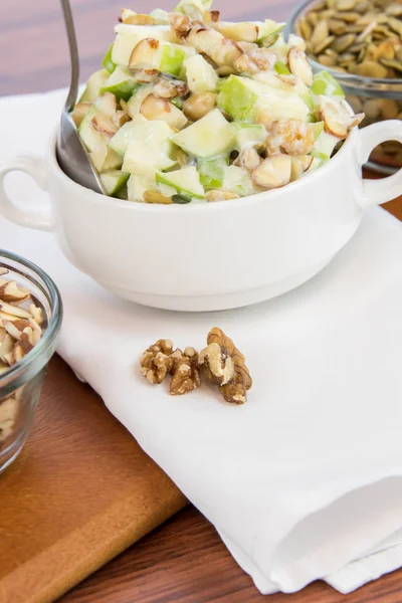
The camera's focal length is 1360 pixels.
- How much is the distance from the green apple piece near (136, 37) to the walnut near (225, 367)? [mm] Format: JSON
- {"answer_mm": 129}
- How much larger is the depth of the pumpkin seed near (370, 69) than that of the walnut near (225, 367)? [mm] Format: JSON
- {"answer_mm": 138}
- Can you estimate how far the sliced almond near (273, 172) is from the white bowl rim near (211, 205)? [mm] Format: JSON
- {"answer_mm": 26}
- If I'm looking through this camera, how far away is the sliced almond near (273, 172)? [mm] Format: JSON
- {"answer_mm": 492}
- Quick one: depth of the white bowl rim near (211, 205)? [mm] Format: JSON
- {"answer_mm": 490}
